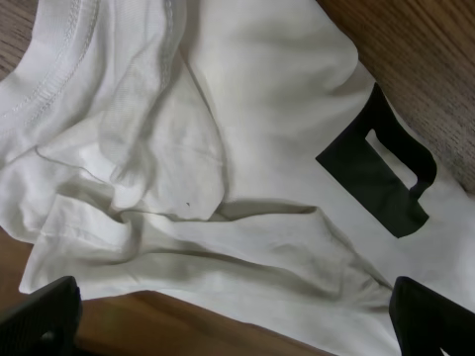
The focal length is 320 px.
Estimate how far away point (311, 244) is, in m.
0.202
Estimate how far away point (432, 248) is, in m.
0.222
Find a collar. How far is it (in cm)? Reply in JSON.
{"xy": [30, 84], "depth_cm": 14.7}
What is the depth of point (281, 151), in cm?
16.8
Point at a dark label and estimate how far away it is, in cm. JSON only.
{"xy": [381, 169], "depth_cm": 17.7}
